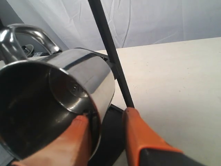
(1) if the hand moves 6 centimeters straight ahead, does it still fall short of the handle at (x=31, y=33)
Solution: no
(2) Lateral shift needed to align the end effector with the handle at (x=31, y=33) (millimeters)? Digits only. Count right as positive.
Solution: -65
